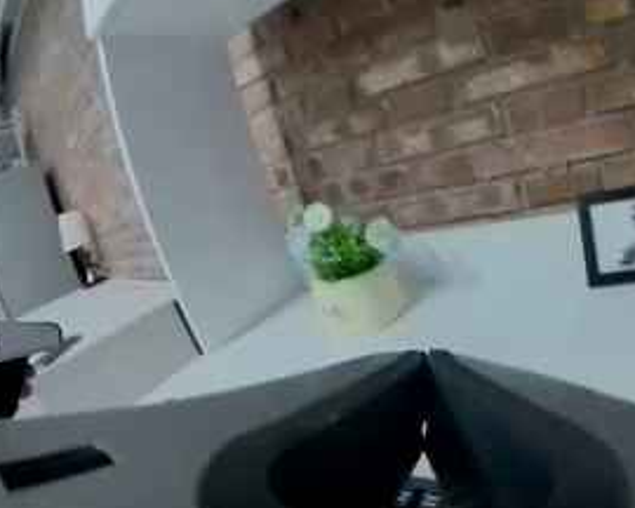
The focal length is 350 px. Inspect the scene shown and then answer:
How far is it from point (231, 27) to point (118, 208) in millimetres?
1133

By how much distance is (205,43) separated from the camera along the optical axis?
1.959 feet

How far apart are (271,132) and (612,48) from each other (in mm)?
641

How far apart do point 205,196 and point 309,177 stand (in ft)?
0.69

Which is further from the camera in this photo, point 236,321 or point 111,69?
point 236,321

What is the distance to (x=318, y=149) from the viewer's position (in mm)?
672

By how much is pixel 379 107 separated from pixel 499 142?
21.0 cm

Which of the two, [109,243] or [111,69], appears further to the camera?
[109,243]

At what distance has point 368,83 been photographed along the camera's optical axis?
0.54m

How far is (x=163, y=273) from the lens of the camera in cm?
139.4

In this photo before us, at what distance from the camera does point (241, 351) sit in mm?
575

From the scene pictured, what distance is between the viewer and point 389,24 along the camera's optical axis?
47.4 centimetres

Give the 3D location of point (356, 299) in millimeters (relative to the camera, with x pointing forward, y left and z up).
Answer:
(470, -49, -60)

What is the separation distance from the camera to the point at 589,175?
0.38m

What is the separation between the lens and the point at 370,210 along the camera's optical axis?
654mm

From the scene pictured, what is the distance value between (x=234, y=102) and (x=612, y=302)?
681 mm

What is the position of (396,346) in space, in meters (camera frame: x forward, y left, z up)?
(0.429, -0.091, -0.115)

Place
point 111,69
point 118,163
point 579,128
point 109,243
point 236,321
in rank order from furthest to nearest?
point 109,243 → point 118,163 → point 236,321 → point 111,69 → point 579,128

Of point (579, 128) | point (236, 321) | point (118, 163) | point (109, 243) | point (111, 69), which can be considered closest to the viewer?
point (579, 128)

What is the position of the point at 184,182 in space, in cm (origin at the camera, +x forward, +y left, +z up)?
(58.0, 21.6, 10.8)

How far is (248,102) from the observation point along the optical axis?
745 mm

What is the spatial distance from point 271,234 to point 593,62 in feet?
2.01
